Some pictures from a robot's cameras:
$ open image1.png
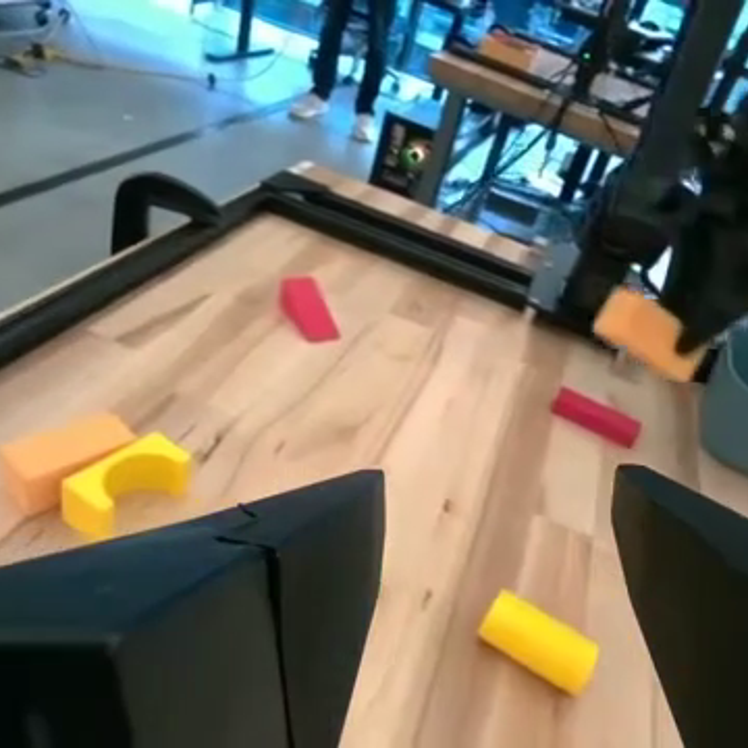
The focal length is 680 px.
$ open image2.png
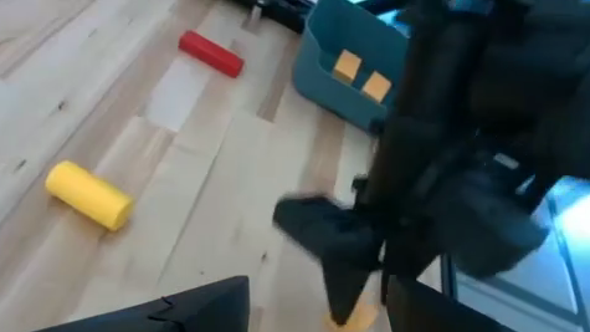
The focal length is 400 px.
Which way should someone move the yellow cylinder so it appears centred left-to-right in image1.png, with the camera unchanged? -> left
